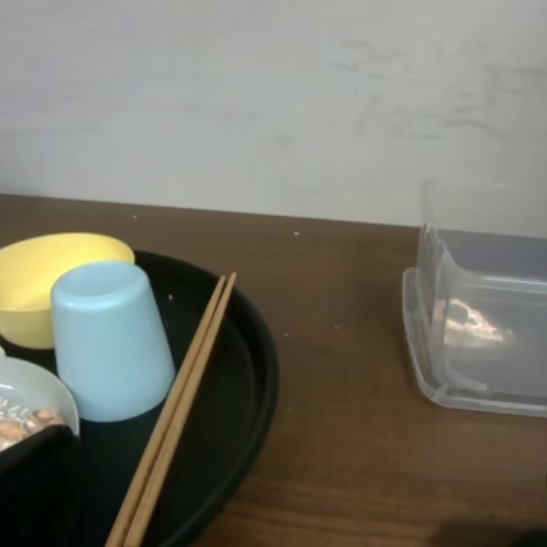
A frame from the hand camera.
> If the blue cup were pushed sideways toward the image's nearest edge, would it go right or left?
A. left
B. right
A. left
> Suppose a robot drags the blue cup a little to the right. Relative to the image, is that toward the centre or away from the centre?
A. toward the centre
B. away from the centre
A. toward the centre
